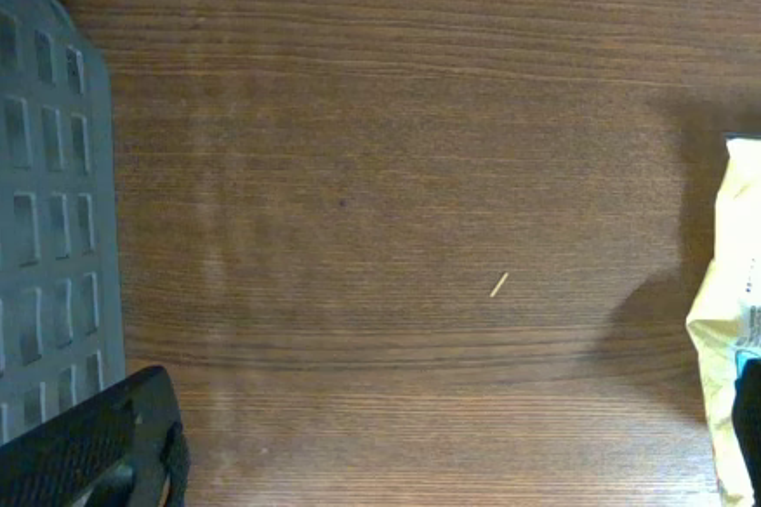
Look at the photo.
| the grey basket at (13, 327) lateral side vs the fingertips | left |
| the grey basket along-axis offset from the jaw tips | 9 cm |
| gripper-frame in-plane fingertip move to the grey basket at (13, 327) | left: 16 cm, then down: 6 cm |
